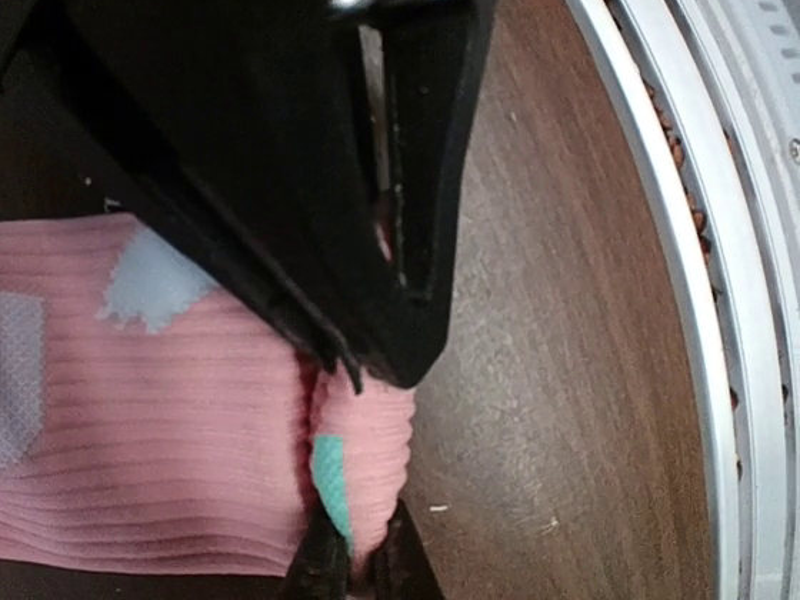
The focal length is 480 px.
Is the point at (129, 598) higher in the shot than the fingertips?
no
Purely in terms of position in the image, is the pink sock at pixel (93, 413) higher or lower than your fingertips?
higher
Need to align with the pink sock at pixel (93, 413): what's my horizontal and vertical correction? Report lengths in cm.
5.8 left and 2.1 up
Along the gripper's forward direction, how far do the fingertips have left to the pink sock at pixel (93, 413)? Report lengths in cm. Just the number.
0.7
